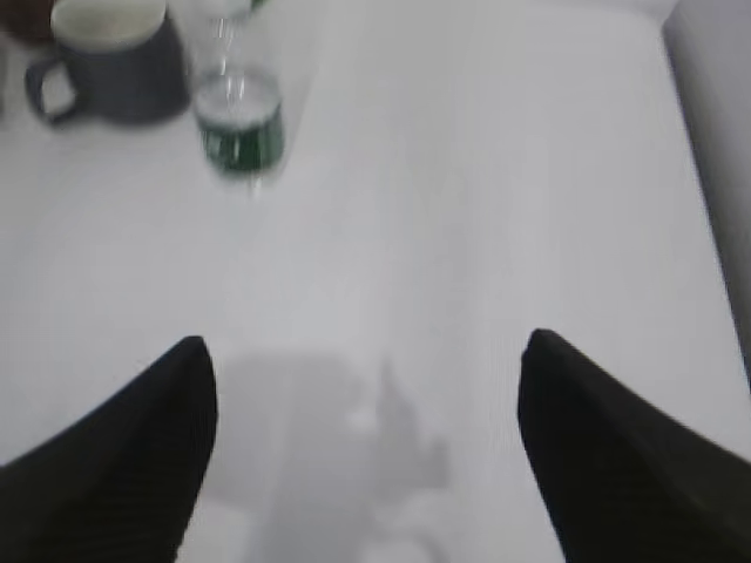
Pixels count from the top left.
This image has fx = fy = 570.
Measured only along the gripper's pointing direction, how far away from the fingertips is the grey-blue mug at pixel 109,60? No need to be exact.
Approximately 30 cm.

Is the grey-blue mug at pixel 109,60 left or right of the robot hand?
Left.

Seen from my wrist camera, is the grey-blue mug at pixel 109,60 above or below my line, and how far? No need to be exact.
Up: 4 cm.

